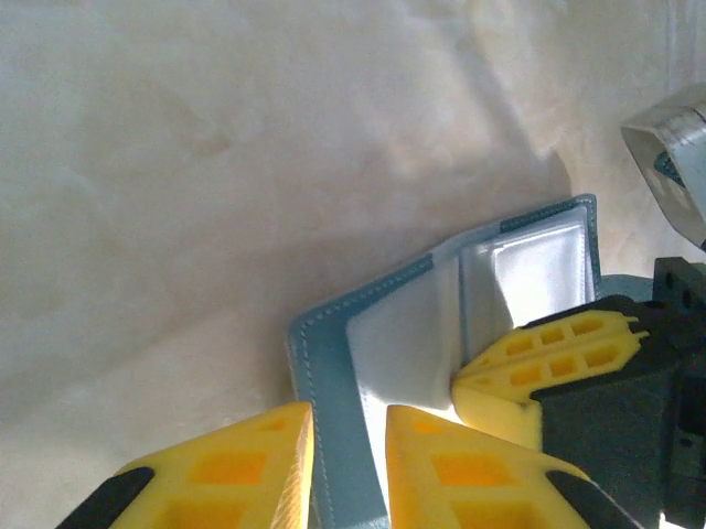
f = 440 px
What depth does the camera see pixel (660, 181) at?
Approximately 116 mm
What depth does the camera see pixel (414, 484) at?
Approximately 62 mm
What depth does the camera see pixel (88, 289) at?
Approximately 104 mm
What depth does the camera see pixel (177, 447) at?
Approximately 71 mm
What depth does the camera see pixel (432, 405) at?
Approximately 164 mm
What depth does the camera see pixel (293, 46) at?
Approximately 121 mm
